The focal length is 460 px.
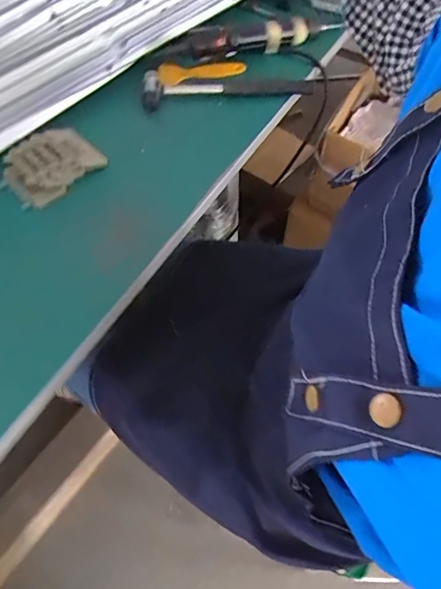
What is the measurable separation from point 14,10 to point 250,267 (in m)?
0.482

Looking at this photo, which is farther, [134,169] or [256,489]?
[134,169]

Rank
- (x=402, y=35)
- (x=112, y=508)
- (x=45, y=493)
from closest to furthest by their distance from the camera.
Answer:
(x=402, y=35)
(x=45, y=493)
(x=112, y=508)

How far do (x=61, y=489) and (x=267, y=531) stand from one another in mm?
764

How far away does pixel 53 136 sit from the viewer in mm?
624

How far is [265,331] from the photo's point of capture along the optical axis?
62.6 cm

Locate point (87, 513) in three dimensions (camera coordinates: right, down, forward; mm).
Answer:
(-336, 550, 1167)

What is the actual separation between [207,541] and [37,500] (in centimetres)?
46.6

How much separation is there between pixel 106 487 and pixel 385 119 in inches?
42.69

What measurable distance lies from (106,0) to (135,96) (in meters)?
0.134

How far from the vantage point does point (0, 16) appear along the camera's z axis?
2.042 feet

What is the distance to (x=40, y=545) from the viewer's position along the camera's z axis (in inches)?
42.82

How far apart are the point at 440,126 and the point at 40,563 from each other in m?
1.212

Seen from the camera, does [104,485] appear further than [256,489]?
Yes

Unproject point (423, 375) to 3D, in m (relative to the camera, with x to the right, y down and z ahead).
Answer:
(0.093, 0.037, 0.213)

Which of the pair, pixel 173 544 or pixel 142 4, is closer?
pixel 142 4

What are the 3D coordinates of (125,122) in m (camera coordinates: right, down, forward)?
(-0.132, -0.237, 0.639)

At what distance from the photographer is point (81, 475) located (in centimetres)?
113.8

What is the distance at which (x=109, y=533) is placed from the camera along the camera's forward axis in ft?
3.860

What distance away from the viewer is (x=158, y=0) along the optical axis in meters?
0.663

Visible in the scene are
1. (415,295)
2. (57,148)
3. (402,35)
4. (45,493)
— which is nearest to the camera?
(415,295)

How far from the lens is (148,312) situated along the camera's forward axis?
2.230 feet

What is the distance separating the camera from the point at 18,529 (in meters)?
1.025
